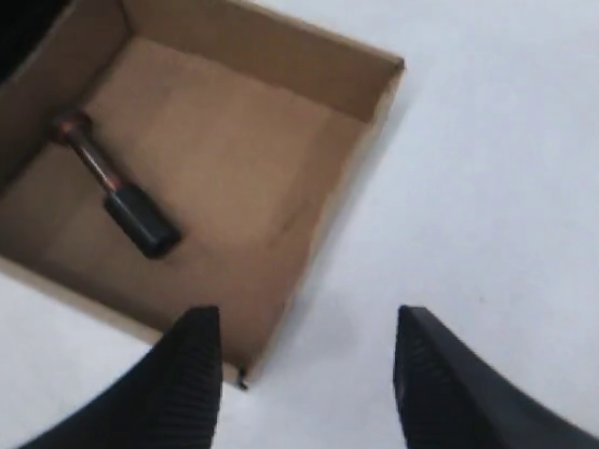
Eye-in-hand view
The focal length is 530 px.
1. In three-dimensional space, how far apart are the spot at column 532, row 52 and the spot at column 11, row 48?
0.293 m.
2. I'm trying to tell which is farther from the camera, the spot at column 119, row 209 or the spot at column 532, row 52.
The spot at column 532, row 52.
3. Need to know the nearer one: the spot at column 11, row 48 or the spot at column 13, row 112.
The spot at column 13, row 112.
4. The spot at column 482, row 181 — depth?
0.266 m.
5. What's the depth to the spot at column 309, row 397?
0.224 m.
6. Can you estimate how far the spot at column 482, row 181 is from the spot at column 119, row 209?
0.176 m.
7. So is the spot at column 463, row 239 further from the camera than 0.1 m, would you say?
Yes.
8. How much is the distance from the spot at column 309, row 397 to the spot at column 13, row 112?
0.183 m.
